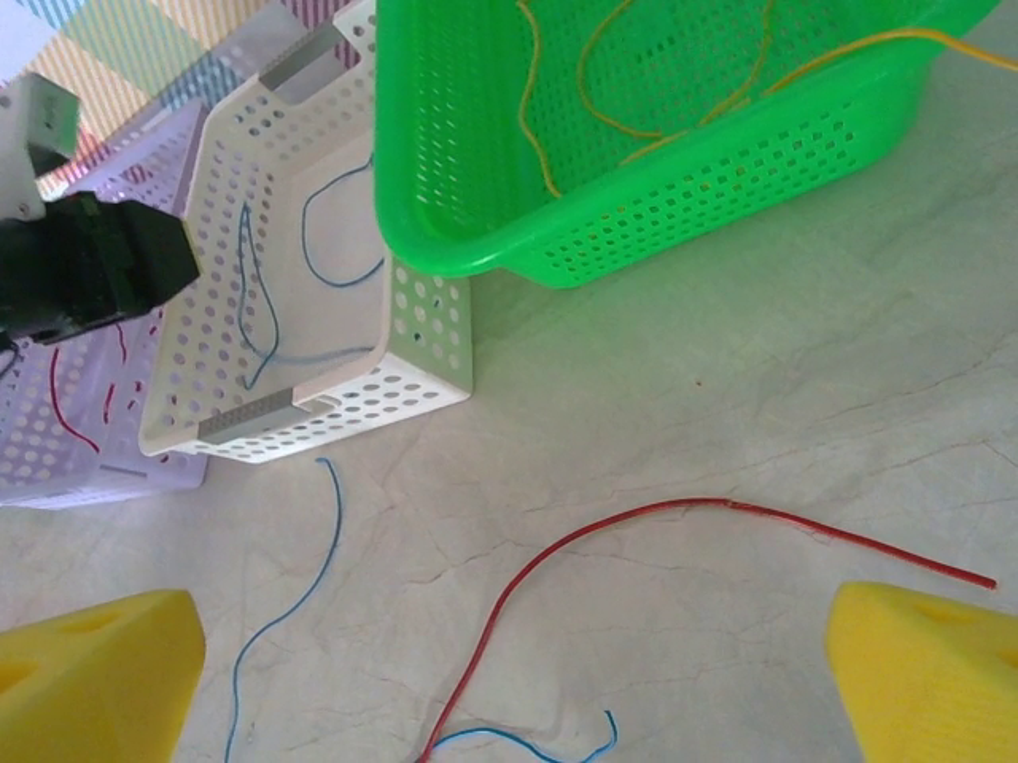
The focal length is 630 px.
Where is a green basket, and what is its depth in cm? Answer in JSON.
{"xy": [716, 161], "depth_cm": 21.6}
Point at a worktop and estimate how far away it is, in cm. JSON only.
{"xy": [716, 398], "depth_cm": 28.1}
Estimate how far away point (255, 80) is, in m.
0.47
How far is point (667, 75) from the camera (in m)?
0.35
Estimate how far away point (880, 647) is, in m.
0.08
